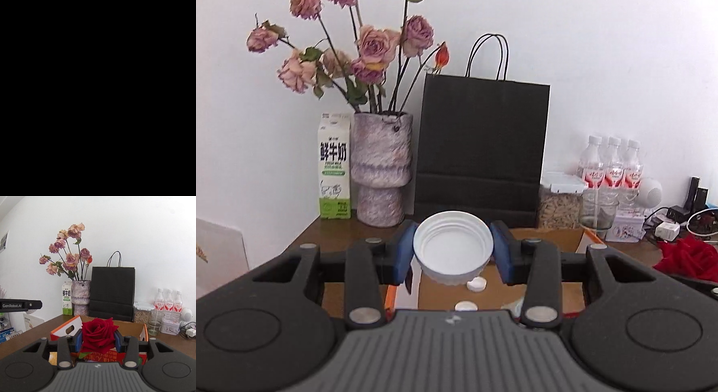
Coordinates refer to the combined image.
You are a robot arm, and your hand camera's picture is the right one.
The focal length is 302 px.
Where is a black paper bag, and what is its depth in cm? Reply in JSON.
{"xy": [482, 148], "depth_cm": 59.5}
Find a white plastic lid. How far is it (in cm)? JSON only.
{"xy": [452, 246], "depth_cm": 13.3}
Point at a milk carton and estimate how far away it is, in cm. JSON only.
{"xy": [334, 165], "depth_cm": 61.3}
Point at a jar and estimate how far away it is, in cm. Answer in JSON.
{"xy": [561, 200], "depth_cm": 61.1}
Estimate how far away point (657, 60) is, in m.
0.662
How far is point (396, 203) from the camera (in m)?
0.636
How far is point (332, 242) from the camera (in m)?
0.528
